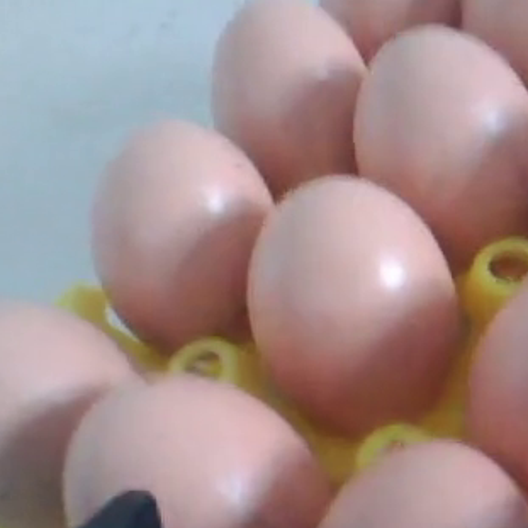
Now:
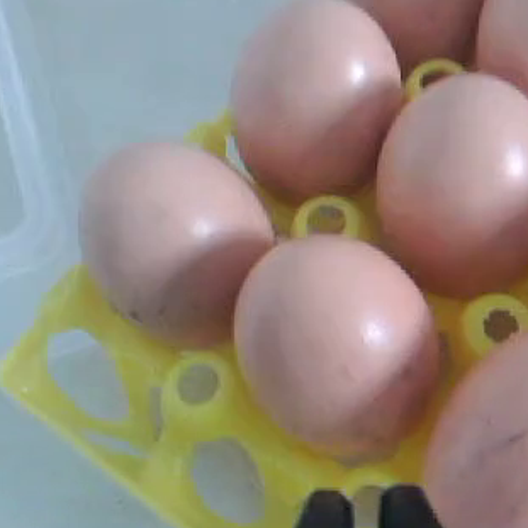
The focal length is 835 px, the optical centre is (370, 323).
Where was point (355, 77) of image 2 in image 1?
[213, 205]
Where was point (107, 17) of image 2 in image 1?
[31, 204]
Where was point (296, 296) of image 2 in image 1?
[119, 453]
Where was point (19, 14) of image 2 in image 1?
out of view
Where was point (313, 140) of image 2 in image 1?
[173, 279]
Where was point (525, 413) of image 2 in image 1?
out of view
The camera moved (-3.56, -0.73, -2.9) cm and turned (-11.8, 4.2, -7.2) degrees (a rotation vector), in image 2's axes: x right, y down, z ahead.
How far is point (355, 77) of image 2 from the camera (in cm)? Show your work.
In image 1: (213, 205)
Lens distortion: small
Without the rotation = (213, 205) rotated by (11.8, -4.2, 7.2) degrees = (167, -6)
Disparity in x = 167 - 355 = -188 px
Pixels from centre = 167 - 370 = -203 px
Depth = (focal length * move right - pixels from centre * move ahead) / disparity = (835 * (-3.56) - (-203) * (-2.9)) / (-188) = (-2972.6 - 588.7) / (-188) = -3561.3 / (-188) = 18.9 cm
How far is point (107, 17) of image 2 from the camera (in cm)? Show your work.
In image 1: (31, 204)
Lens distortion: small
Without the rotation = (31, 204) rotated by (11.8, -4.2, 7.2) degrees = (-35, -37)
Disparity in x = -35 - 107 = -142 px
Pixels from centre = -35 - 370 = -405 px
Depth = (focal length * move right - pixels from centre * move ahead) / disparity = (835 * (-3.56) - (-405) * (-2.9)) / (-142) = (-2972.6 - 1174.5) / (-142) = -4147.1 / (-142) = 29.2 cm
